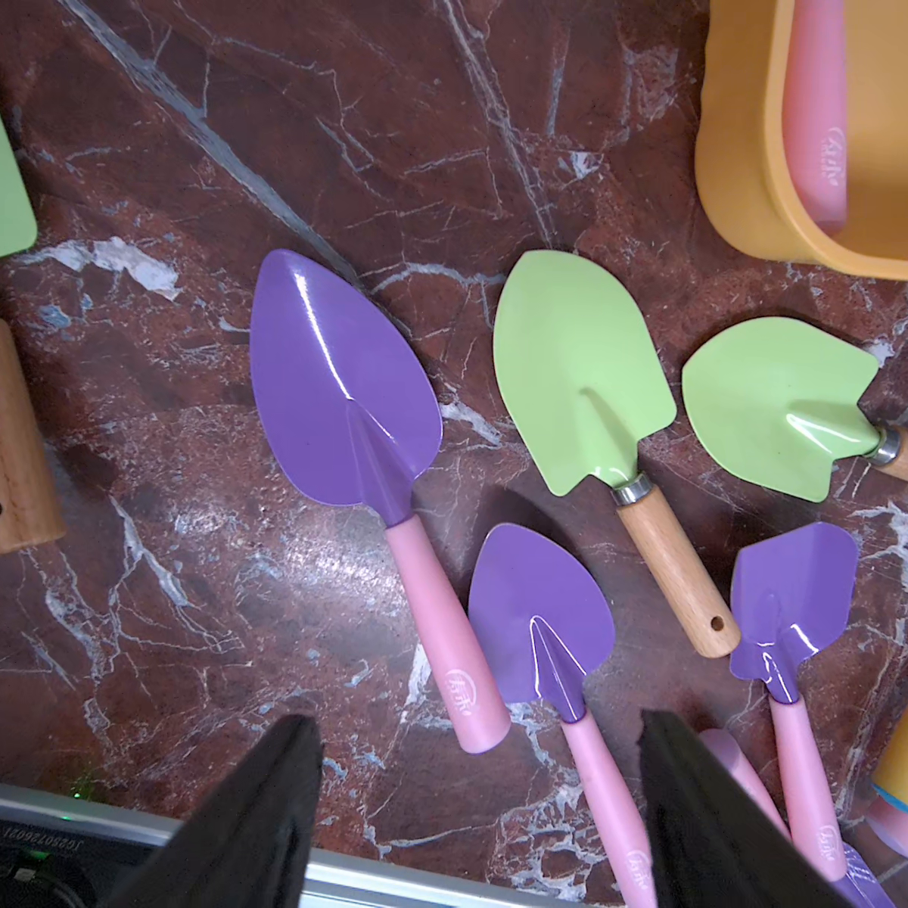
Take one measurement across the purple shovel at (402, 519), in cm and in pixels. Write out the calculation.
Actual size ~ 21.0 cm
Opposite edges: (269, 253), (507, 730)
Apparent size = sqrt((507 - 269)**2 + (730 - 253)**2) = 533 px
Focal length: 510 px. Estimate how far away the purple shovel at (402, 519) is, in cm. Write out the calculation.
Depth = focal length * actual size / apparent size = 510 * 21.0 / 533 = 20.1 cm
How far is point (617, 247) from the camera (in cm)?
22.4
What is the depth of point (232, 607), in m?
0.23
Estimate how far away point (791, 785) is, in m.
0.28
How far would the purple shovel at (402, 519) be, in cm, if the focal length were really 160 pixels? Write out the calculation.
Depth = focal length * actual size / apparent size = 160 * 21.0 / 533 = 6.3 cm
